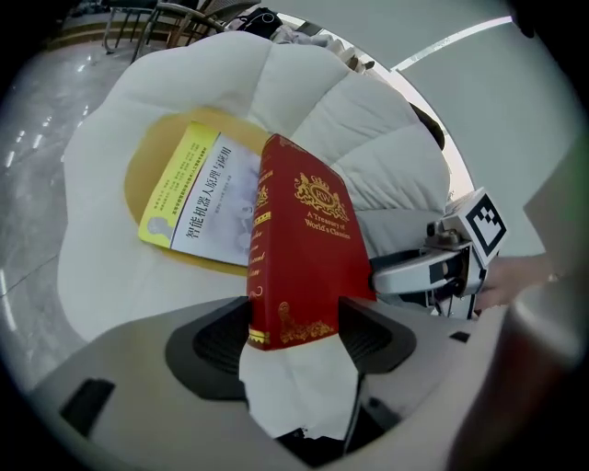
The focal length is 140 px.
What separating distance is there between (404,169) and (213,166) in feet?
1.225

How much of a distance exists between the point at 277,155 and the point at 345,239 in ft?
0.388

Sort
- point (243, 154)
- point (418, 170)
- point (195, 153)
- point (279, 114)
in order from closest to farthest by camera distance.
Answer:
1. point (195, 153)
2. point (243, 154)
3. point (418, 170)
4. point (279, 114)

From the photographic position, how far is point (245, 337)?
0.076 metres

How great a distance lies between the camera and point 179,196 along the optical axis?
0.476ft

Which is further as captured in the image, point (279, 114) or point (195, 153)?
point (279, 114)

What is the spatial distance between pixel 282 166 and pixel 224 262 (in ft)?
0.459

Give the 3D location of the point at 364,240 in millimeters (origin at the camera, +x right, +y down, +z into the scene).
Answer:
(146, 15, 267)

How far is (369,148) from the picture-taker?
0.899 ft

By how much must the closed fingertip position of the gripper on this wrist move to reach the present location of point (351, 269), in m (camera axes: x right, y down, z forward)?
(0.051, -0.016, 0.025)

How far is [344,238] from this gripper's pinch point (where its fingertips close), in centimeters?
7.6

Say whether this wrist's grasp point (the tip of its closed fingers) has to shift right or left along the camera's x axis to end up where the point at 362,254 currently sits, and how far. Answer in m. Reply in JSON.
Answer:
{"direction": "right", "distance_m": 0.072}

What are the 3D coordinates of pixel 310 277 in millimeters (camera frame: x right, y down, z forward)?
(14, 36, 110)

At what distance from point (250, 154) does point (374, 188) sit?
0.873 feet

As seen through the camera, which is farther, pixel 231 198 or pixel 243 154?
pixel 243 154

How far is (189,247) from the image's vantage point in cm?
14.7

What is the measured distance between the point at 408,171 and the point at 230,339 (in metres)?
0.393

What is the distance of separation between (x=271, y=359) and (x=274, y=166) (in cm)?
23.6

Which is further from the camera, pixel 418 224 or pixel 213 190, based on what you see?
pixel 418 224

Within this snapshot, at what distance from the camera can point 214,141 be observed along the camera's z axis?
17.8 cm

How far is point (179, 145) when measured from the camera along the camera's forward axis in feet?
0.482

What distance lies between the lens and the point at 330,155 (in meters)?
0.321

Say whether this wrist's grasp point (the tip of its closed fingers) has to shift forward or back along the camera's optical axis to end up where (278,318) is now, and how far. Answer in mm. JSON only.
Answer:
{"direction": "back", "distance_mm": 27}

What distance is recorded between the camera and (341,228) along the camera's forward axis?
0.149 m

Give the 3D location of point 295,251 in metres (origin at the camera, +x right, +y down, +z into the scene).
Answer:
(0.002, 0.015, 0.112)

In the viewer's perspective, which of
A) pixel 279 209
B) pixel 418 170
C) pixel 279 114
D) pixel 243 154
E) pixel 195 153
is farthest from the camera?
pixel 279 114

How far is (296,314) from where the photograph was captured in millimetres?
90
